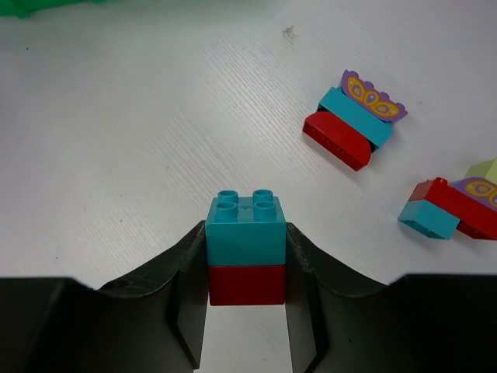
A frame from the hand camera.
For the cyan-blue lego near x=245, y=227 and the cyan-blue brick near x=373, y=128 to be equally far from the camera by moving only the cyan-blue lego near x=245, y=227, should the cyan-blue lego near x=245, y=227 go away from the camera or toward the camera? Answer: away from the camera
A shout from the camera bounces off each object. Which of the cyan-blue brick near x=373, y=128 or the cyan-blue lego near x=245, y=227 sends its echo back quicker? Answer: the cyan-blue lego
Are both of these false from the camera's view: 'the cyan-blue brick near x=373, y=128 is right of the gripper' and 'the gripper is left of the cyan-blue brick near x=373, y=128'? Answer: no
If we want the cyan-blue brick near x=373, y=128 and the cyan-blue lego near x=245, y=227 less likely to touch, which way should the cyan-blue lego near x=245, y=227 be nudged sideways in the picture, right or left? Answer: left
